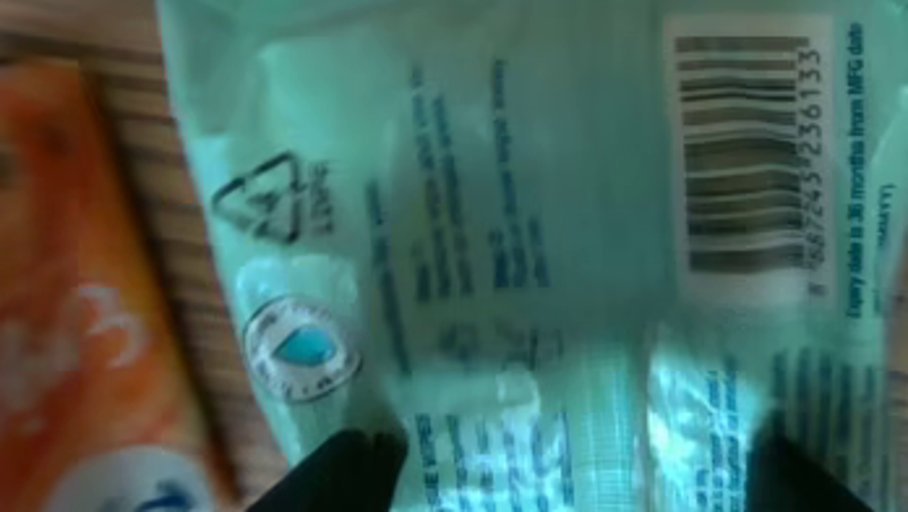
Hey, is the snack bag located at (554, 111) within 0.06m of your fingertips right now?
A) Yes
B) No
A)
